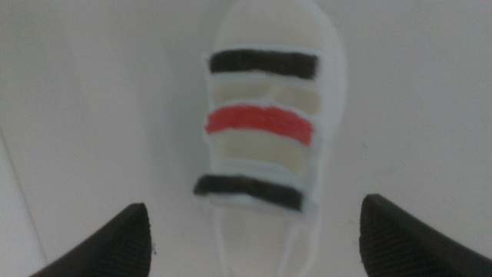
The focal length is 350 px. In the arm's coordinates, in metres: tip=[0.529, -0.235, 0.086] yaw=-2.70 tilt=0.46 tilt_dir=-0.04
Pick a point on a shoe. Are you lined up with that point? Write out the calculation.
Shoe: pixel (261, 138)
Where the gripper would land: (265, 218)
Gap right in the image: about -0.002 m
Gap up in the image: about 0.028 m
Image right, in the arm's axes = (cos(yaw), sin(yaw)) = (cos(-2.70), sin(-2.70)) = (-0.904, -0.427)
Image up, in the arm's axes = (-sin(yaw), cos(yaw)) = (0.427, -0.904)
Move = gap right * image right + gap up * image up = -0.002 * (-0.904, -0.427) + 0.028 * (0.427, -0.904) = (0.014, -0.024) m
Goal = tip + move = (0.529, -0.235) + (0.014, -0.024) = (0.543, -0.259) m
Distance to move = sqrt(0.014^2 + (-0.024)^2) = 0.028 m
Lined up (within 0.02 m)? 0.028 >= 0.02, so no
